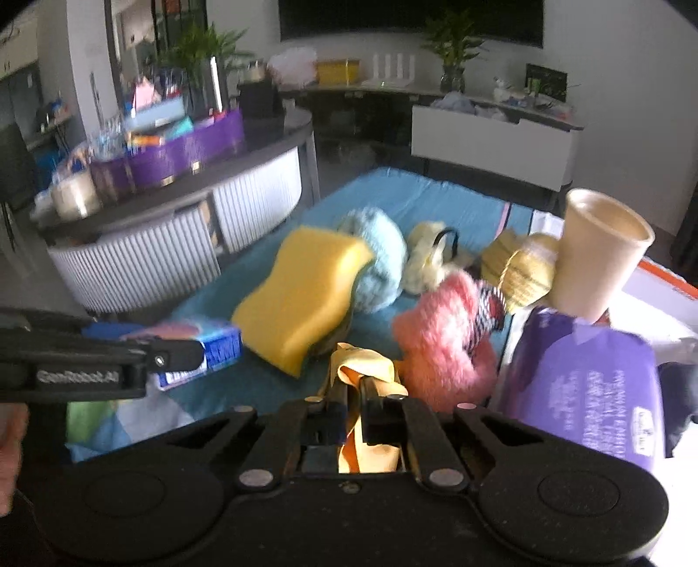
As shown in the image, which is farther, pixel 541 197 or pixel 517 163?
pixel 541 197

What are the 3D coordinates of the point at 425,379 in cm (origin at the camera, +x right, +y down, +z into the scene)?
(3.8, 3.8, 16.0)

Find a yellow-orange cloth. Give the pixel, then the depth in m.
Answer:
[362,370], 0.127 m

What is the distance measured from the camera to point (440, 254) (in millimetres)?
241

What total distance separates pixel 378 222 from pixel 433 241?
5.0 centimetres

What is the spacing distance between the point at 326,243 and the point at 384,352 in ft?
0.285

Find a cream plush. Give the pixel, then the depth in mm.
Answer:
(425,257), 245 mm

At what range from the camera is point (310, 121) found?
0.604 metres

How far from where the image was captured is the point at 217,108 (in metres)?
0.609

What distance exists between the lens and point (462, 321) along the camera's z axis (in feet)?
0.524

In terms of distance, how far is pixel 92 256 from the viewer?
40.7cm

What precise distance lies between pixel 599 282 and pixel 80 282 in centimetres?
74.1

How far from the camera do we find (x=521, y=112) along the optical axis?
84.8 cm

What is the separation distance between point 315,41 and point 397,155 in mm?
792

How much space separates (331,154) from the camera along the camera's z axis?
1.552 meters

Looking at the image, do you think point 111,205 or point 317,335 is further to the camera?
point 111,205

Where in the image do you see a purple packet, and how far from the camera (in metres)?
(589,380), 0.121 metres

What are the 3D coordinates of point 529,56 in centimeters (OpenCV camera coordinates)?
(74.6, -104.0, 89.2)

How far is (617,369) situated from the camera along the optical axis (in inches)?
4.79

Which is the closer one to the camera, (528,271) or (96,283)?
(528,271)
